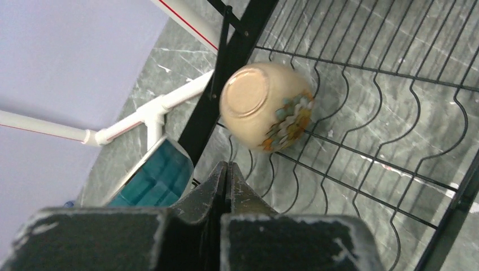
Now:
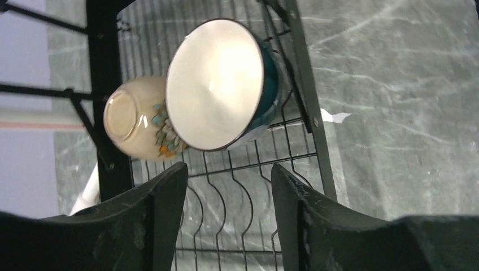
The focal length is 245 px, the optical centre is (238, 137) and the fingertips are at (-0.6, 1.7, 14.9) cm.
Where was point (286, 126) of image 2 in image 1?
[403, 173]
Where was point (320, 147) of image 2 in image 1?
[453, 228]
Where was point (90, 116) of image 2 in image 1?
[227, 40]
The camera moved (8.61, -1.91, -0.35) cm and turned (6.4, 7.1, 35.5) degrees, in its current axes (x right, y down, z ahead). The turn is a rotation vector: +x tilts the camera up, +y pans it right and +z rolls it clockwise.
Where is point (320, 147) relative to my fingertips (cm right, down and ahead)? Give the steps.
Match in image 1: (453, 228)
Lens distortion: small
With the camera's turn undone = (453, 228) rotated by (-6.4, -7.1, -35.5) degrees = (427, 124)
Disparity in x = 427 - 320 = 107 px
Pixels from centre = 427 - 238 = 189 px
Depth = (focal length * move right - pixels from centre * move ahead) / disparity = (245 * 8.61 - 189 * (-0.35)) / 107 = (2109.45 - (-66.15)) / 107 = 2175.6 / 107 = 20.3 cm
Right of the camera = (x - centre x) * depth / focal length = (320 - 238) * 20.3 / 245 = 6.8 cm
Down from the camera = (y - centre y) * depth / focal length = (147 - 137) * 20.3 / 245 = 0.8 cm
Offset = (right, down, depth) - fingertips = (6.8, 0.8, 20.3) - (-0.6, 1.7, 14.9) = (7.4, -0.9, 5.4) cm
Between the fingers? no
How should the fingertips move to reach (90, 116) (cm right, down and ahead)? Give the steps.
Match in image 1: (227, 40)
Lens distortion: small
With the camera's turn undone = (227, 40) rotated by (-6.4, -7.1, -35.5) degrees = (153, 100)
Disparity in x = 153 - 90 = 63 px
Pixels from centre = 153 - 238 = -85 px
Depth = (focal length * move right - pixels from centre * move ahead) / disparity = (245 * 8.61 - (-85) * (-0.35)) / 63 = (2109.45 - 29.75) / 63 = 2079.7 / 63 = 33.0 cm
Right of the camera ≈ -20.2 cm
Down from the camera ≈ -2.8 cm
Offset = (right, down, depth) - fingertips = (-20.2, -2.8, 33.0) - (-0.6, 1.7, 14.9) = (-19.6, -4.5, 18.1) cm
Between the fingers? no
